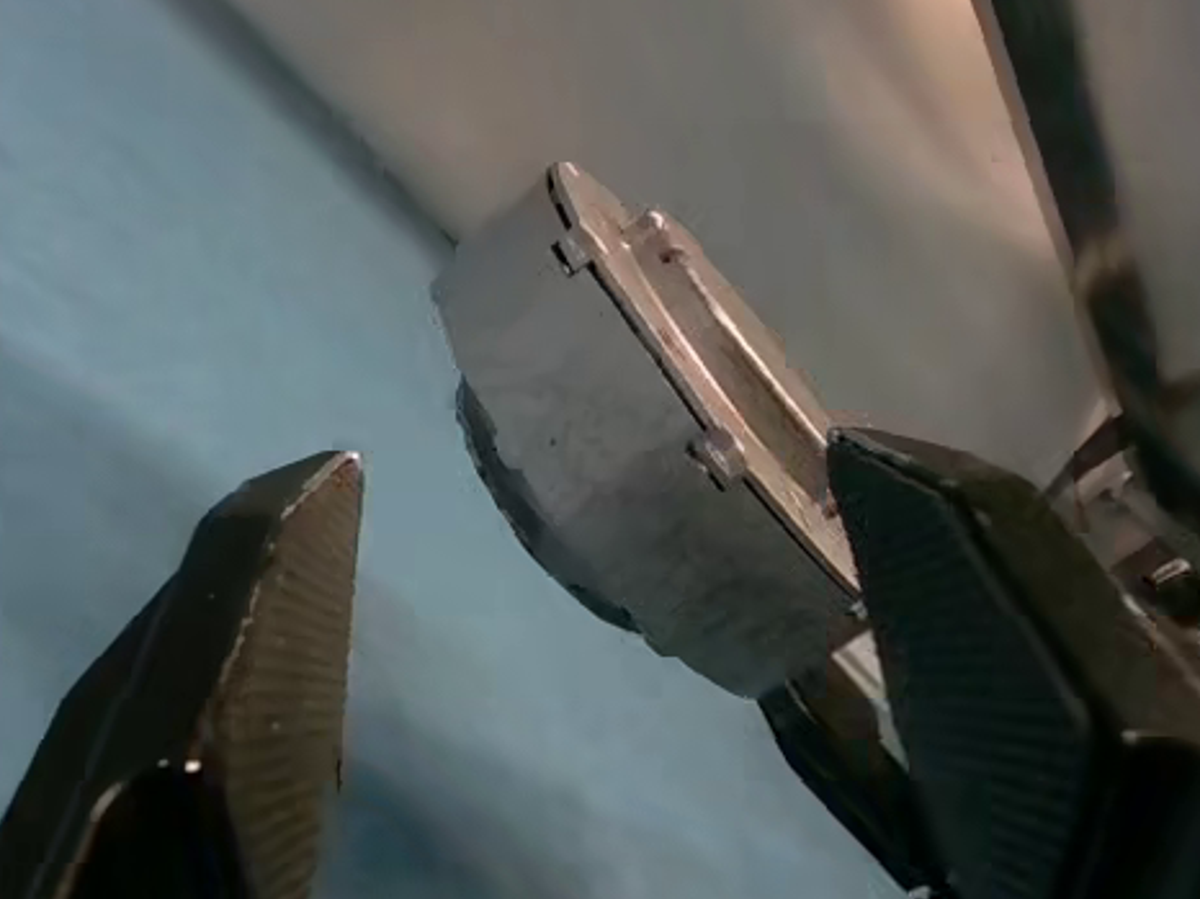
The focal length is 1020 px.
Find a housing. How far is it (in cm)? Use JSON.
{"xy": [637, 444], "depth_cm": 11.8}
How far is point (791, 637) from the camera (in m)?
0.124
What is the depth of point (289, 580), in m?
0.083
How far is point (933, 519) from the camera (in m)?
0.082
